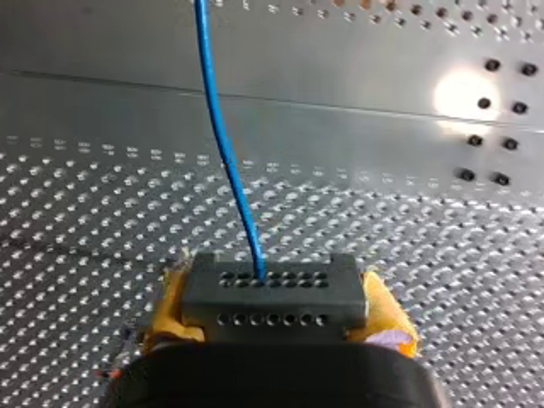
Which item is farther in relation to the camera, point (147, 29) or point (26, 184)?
point (26, 184)

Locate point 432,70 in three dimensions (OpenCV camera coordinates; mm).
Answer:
(129, -107, 418)

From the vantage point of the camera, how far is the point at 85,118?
0.426m

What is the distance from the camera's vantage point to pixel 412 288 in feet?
1.555

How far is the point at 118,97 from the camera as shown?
1.384 feet

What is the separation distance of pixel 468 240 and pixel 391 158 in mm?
105

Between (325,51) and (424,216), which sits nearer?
(325,51)

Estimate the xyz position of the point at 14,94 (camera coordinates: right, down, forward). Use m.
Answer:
(-0.210, -0.089, 0.420)

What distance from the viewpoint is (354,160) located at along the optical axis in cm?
43.9

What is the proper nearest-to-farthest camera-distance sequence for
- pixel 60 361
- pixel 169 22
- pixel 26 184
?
pixel 169 22 < pixel 26 184 < pixel 60 361

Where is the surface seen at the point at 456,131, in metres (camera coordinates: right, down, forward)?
(0.154, -0.060, 0.433)

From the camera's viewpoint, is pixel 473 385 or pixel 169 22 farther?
pixel 473 385

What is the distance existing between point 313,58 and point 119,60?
155 mm

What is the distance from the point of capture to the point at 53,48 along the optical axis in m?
0.410

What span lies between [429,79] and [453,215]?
0.397ft

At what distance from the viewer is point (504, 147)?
1.432ft

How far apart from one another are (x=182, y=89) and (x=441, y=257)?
0.271 meters

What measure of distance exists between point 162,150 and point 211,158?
0.138 ft

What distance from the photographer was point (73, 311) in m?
0.479

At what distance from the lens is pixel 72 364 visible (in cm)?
49.4

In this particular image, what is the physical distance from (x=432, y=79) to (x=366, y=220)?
0.129m

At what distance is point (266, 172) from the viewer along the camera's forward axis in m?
0.441

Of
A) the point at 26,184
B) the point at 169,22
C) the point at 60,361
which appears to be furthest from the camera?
the point at 60,361
